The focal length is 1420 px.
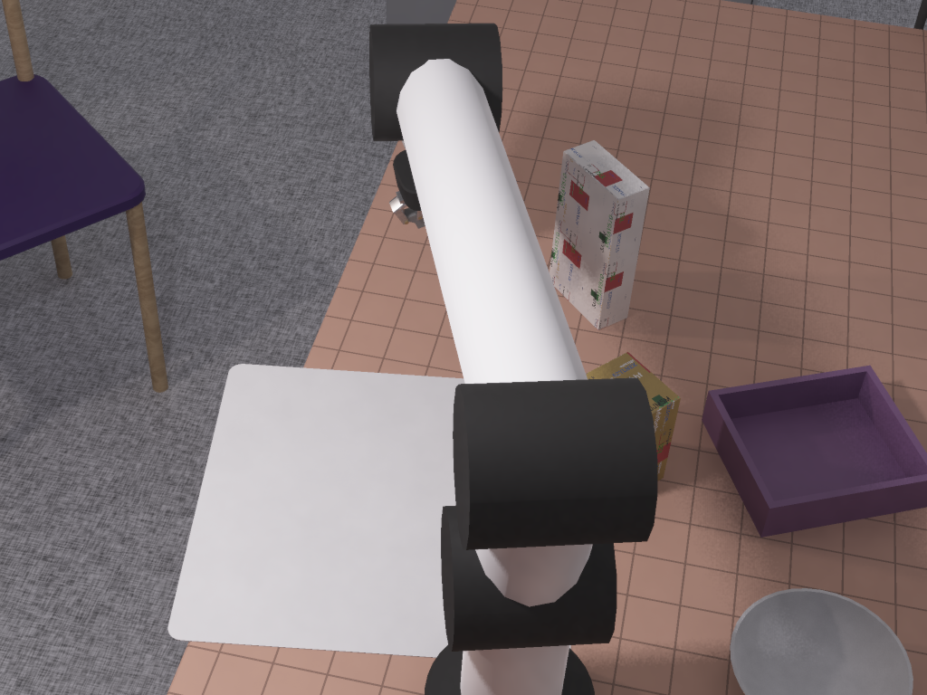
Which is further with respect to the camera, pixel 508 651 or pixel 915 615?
pixel 915 615

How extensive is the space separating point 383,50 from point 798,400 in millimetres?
545

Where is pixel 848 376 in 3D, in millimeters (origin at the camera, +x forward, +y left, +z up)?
(1423, -386, -29)

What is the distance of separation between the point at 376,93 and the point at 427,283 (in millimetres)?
337

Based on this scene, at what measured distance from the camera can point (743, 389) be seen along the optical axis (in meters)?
1.40

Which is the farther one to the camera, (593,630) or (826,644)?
(826,644)

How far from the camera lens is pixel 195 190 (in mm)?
3019

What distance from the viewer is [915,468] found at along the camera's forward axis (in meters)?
1.36

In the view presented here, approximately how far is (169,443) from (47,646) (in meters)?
0.44

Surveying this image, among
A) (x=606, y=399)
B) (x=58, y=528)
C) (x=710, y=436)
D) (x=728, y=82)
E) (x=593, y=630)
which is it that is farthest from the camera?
(x=58, y=528)

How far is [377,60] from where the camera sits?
4.117ft

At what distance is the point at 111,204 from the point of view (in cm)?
225.4

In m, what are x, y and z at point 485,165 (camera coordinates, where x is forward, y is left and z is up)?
(1.118, -0.017, 0.144)

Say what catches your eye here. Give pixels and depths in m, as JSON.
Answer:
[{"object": "box", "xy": [597, 233], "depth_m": 1.442}]

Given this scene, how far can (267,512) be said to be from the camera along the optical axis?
1313 millimetres

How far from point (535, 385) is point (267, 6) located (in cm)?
286.2

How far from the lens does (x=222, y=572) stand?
1.26 metres

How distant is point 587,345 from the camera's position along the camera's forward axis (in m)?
1.50
